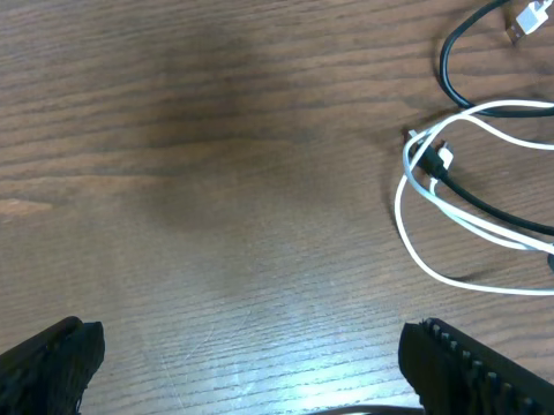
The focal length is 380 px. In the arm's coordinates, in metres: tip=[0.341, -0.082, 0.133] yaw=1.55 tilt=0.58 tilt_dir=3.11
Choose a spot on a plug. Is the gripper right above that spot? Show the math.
Plug: pixel (533, 16)
Where the gripper would land: (249, 288)
Offset right in the image ~ 0.182 m
Offset up in the image ~ 0.175 m
Image right, in the arm's axes = (cos(yaw), sin(yaw)) = (cos(1.55), sin(1.55)) = (0.021, 1.000)
Image up, in the arm's axes = (-sin(yaw), cos(yaw)) = (-1.000, 0.021)
Move = offset right * image right + offset up * image up = 0.182 * (0.021, 1.000) + 0.175 * (-1.000, 0.021) = (-0.171, 0.186) m
Goal = tip + move = (0.341, -0.082) + (-0.171, 0.186) = (0.170, 0.104) m
Length of the move = sqrt((-0.171)**2 + 0.186**2) = 0.253 m
Lined up (within 0.02 m)? 0.253 >= 0.02, so no
